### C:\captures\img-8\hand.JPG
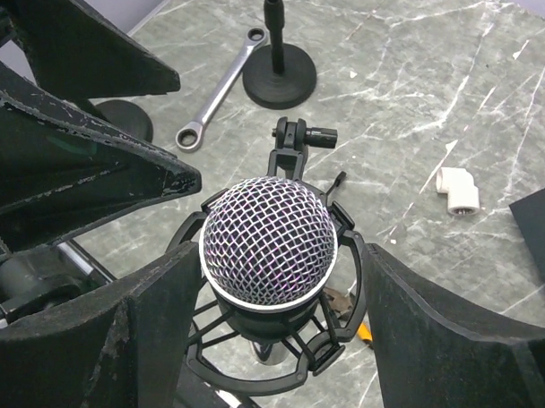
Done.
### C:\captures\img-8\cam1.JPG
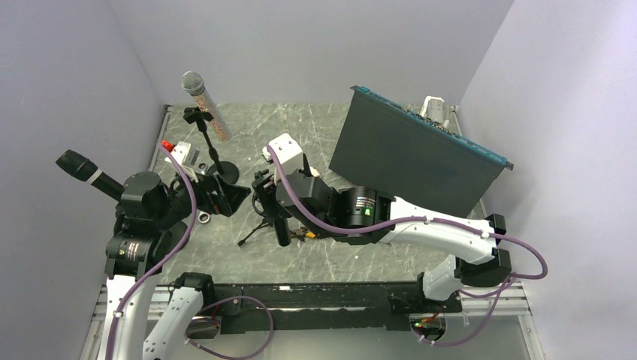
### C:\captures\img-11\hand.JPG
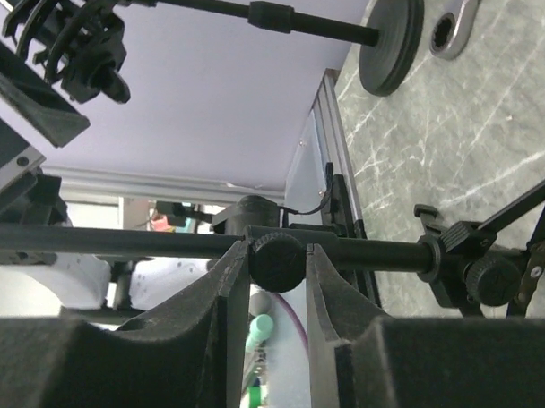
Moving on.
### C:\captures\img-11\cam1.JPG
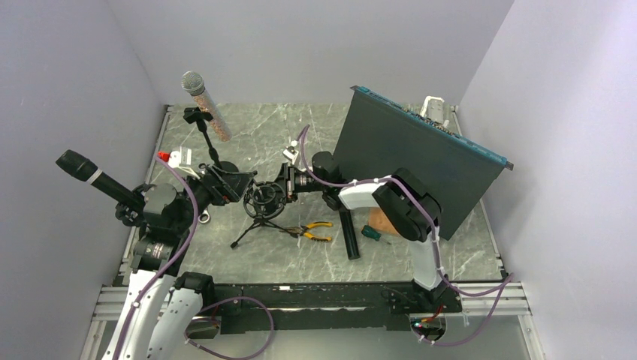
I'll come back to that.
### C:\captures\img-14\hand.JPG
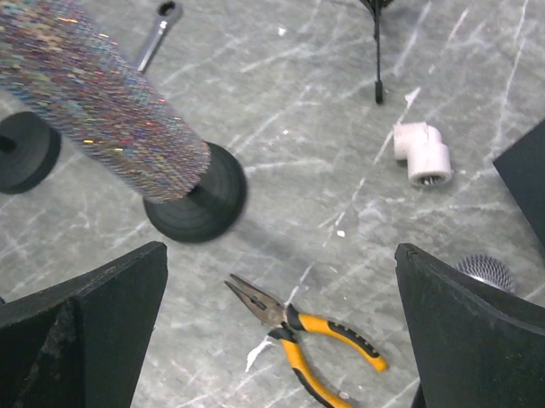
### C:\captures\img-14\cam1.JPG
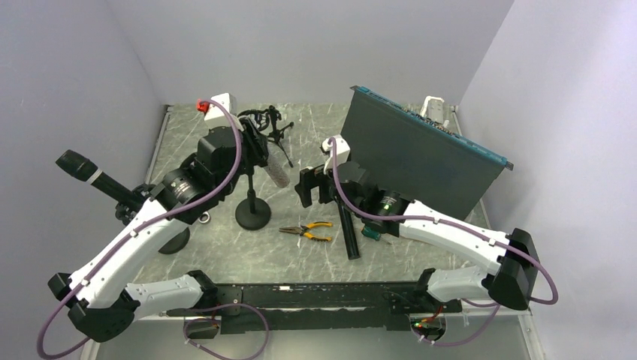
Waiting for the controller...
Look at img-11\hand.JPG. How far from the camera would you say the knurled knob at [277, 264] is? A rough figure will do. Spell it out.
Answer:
Fourteen centimetres.
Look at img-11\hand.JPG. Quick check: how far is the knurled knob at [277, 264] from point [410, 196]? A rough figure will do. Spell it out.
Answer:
Twenty-three centimetres.
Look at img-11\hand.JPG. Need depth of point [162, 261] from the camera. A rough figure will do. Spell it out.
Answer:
Fifty centimetres.
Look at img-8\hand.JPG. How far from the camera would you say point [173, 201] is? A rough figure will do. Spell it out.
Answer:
Fifty-three centimetres.
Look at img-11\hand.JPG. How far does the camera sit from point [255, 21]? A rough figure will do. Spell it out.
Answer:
Thirty-six centimetres.
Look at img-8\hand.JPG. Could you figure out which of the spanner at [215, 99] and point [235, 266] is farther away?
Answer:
The spanner at [215, 99].
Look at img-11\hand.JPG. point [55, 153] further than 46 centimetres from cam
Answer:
Yes.
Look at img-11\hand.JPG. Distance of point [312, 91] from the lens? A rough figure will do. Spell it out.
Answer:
Sixty-three centimetres.
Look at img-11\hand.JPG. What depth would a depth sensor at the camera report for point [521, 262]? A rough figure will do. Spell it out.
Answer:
Seventeen centimetres.
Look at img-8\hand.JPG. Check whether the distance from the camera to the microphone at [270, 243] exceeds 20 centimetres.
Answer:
No.
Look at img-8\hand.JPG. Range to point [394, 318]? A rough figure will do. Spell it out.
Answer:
Ten centimetres.
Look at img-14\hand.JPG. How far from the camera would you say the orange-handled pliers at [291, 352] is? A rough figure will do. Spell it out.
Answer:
Thirty-four centimetres.
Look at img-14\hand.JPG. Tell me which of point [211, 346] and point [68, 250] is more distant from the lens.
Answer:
Point [68, 250].
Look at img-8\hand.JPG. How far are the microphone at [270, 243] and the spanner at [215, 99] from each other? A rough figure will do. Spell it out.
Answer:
Forty-eight centimetres.
